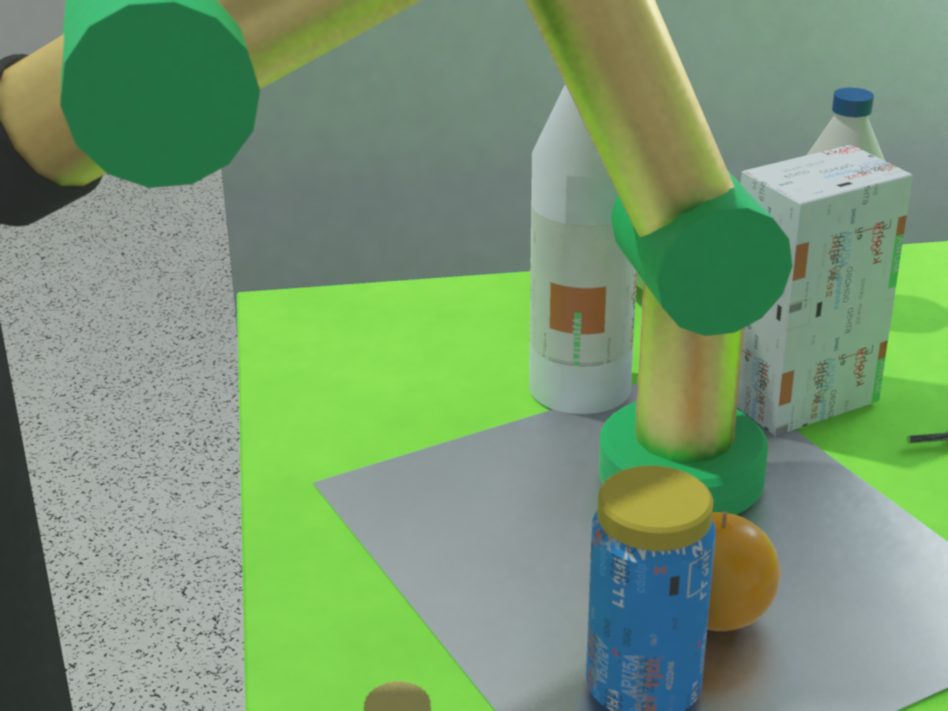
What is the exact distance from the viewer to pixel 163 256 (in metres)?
3.15

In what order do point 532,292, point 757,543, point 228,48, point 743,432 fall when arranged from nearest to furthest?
1. point 228,48
2. point 757,543
3. point 743,432
4. point 532,292

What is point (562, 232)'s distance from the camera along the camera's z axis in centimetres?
102.9

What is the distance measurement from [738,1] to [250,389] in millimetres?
611

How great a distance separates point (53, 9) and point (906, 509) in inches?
115.68

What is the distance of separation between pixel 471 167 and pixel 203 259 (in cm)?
176.8

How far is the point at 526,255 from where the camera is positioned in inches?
59.45

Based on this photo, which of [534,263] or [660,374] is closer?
[660,374]

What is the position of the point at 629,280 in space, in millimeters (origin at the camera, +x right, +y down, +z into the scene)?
(109, -52, 1059)

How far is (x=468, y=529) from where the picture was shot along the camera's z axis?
0.98 m

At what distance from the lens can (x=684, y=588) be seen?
0.78 metres

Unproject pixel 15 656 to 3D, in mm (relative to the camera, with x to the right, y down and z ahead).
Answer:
(-369, 242, 1216)

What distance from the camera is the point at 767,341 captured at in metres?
1.05

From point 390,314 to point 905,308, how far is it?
422mm

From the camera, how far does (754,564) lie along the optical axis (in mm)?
855

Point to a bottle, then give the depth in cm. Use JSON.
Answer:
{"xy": [577, 274], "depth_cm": 104.1}

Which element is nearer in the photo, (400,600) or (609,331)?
(400,600)

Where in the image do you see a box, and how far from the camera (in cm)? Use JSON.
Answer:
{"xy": [826, 287], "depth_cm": 102.6}

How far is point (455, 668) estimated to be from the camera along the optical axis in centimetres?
86.5
